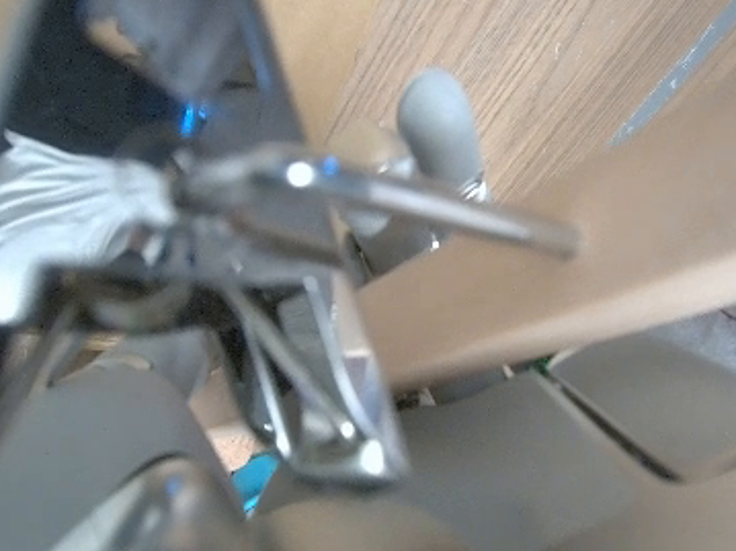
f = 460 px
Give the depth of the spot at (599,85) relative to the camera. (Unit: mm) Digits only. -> 321
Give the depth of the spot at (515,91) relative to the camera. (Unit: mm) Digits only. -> 298
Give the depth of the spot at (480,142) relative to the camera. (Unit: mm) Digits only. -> 310
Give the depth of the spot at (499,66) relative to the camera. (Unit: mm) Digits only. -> 284
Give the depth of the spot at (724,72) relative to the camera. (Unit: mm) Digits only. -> 361
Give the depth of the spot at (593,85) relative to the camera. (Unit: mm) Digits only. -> 320
